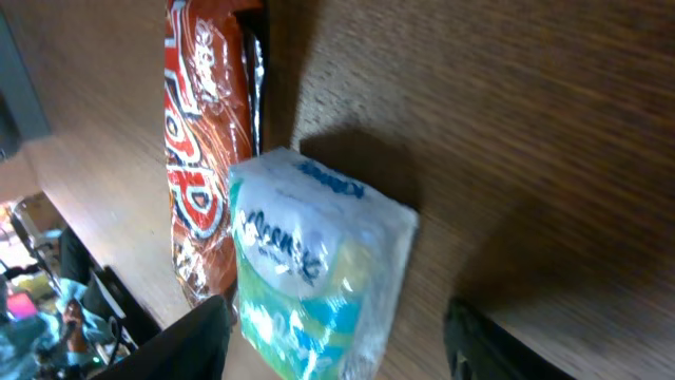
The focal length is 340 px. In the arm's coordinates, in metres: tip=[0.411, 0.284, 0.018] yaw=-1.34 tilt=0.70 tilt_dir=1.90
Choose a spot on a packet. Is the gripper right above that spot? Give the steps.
Packet: pixel (322, 232)
Going straight down, the gripper lands at: (333, 314)
Error right in the image ≈ -0.003 m
Error up in the image ≈ 0.027 m
Image right, in the arm's axes = (cos(yaw), sin(yaw)) = (cos(-1.34), sin(-1.34)) = (0.229, -0.973)
Image up, in the arm's axes = (-sin(yaw), cos(yaw)) = (0.973, 0.229)
Move = error right × image right + error up × image up = -0.003 × (0.229, -0.973) + 0.027 × (0.973, 0.229) = (0.026, 0.009) m
Goal = tip + move = (0.411, 0.284) + (0.026, 0.009) = (0.437, 0.293) m
Distance to move = √(0.026² + 0.009²) = 0.028 m
Lined up (within 0.02 m)? 0.028 ≥ 0.02, so no
